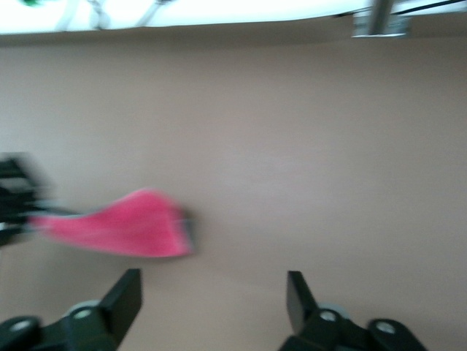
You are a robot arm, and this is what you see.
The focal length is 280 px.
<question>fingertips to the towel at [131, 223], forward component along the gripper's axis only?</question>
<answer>27.7 centimeters</answer>
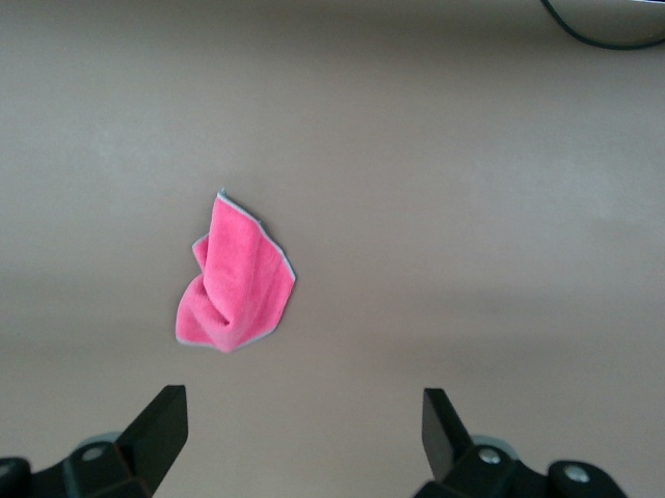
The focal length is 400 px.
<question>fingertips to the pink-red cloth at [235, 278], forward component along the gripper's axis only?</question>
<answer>34.0 centimeters</answer>
